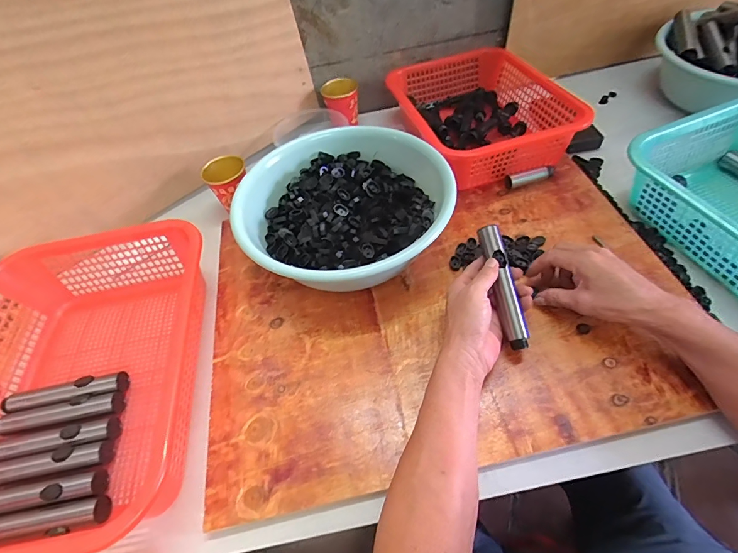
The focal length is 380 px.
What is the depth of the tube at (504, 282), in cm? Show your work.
Endpoints: (484, 226), (520, 349)
True size ~ 15.3 cm
Size in the image = sqrt((520 - 484)**2 + (349 - 226)**2) = 128 px
Distance = focal length * true size / size in the image = 380 * 15.3 / 128 = 45.4 cm
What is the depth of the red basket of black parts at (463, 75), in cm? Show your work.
Endpoints: (385, 79), (594, 118)
True size ~ 38.1 cm
Size in the image = sqrt((594 - 385)**2 + (118 - 79)**2) = 213 px
Distance = focal length * true size / size in the image = 380 * 38.1 / 213 = 68.0 cm
